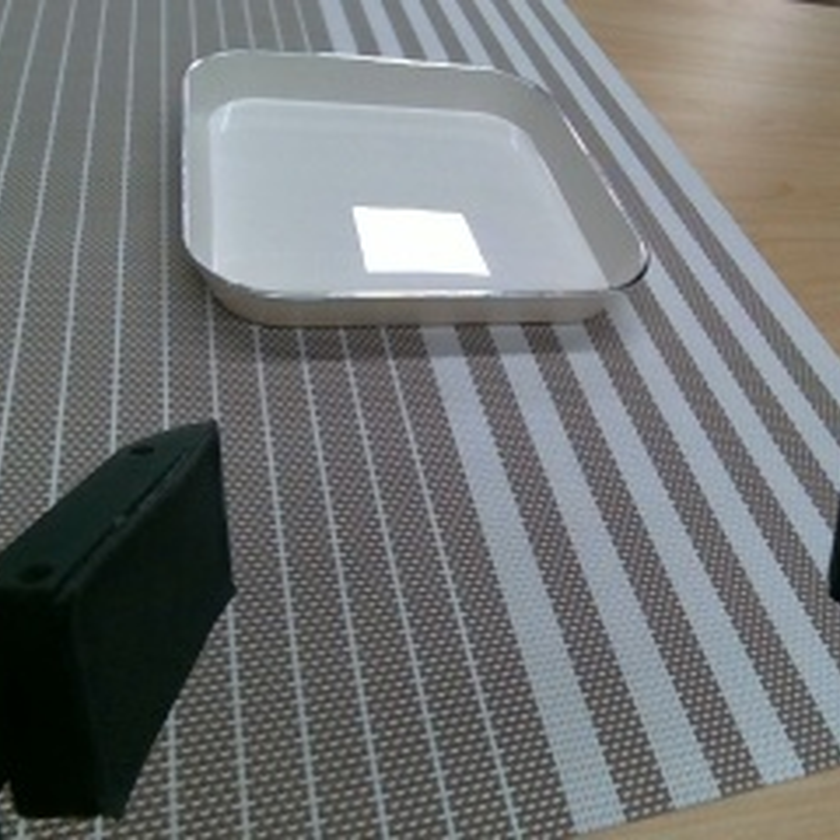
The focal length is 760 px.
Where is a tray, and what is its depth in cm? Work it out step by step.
Location: (400, 197)
Endpoints: (187, 189), (610, 189)
Span in the image = 610 - 187 = 423 px
Real span ~ 15.4 cm
Distance = focal length * real span / span in the image = 760 * 15.4 / 423 = 27.7 cm
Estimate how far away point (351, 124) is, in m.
0.313
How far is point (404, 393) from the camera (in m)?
0.220
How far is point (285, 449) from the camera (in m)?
0.200
